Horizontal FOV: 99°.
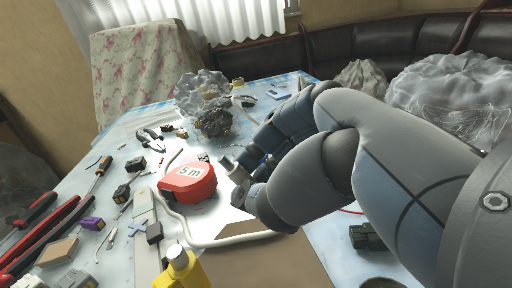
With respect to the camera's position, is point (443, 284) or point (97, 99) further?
point (97, 99)

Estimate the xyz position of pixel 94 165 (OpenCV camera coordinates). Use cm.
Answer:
(-32.5, 4.3, 44.4)

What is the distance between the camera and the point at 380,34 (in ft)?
3.702

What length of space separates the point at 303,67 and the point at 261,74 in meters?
0.249

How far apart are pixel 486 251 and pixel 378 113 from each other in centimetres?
4.5

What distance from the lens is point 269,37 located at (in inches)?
52.71

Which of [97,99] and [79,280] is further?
[97,99]

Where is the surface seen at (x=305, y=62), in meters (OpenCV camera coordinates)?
(0.290, -0.478, 1.293)

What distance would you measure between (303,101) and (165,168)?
32.0 cm

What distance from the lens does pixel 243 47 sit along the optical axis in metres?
1.235

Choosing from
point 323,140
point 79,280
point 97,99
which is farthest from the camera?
point 97,99

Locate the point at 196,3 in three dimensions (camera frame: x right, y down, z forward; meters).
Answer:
(-0.311, -0.735, 1.154)

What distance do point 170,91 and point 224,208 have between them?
2.476ft

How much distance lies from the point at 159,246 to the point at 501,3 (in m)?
1.299

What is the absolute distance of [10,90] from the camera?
1361 millimetres

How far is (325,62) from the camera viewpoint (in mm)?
1283

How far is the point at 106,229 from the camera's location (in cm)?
28.4

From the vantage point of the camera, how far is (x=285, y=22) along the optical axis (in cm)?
131.8

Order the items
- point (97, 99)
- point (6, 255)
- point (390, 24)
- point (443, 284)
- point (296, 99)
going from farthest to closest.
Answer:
point (390, 24), point (97, 99), point (6, 255), point (296, 99), point (443, 284)

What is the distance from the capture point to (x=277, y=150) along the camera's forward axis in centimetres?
15.3

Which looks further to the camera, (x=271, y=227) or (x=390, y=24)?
(x=390, y=24)

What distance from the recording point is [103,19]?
45.34 inches

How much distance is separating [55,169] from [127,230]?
1886 mm
